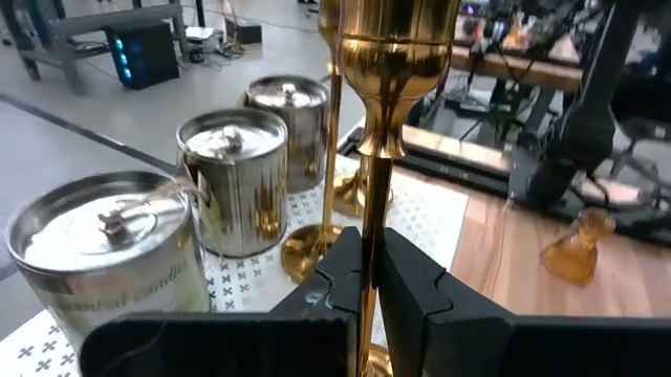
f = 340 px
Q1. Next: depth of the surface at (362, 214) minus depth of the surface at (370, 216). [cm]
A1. 21.7 centimetres

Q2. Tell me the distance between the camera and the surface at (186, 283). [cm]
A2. 18.8 centimetres

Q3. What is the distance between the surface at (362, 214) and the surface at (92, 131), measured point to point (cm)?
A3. 264.6 centimetres

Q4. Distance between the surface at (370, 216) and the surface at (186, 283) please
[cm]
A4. 13.9 centimetres

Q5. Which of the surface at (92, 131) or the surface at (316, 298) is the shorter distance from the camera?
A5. the surface at (316, 298)

